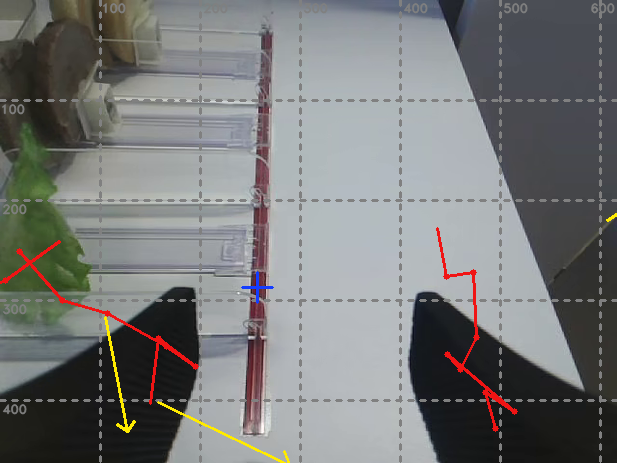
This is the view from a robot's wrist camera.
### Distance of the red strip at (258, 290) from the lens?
316 millimetres

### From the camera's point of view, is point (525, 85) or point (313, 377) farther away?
Point (525, 85)

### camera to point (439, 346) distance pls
99 millimetres

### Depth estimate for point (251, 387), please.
278 millimetres

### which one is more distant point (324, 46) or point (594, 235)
Point (594, 235)

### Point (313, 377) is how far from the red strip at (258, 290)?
68 millimetres

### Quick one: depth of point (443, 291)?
326 millimetres

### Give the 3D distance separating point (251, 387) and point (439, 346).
203 millimetres

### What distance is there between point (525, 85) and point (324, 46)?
315 millimetres

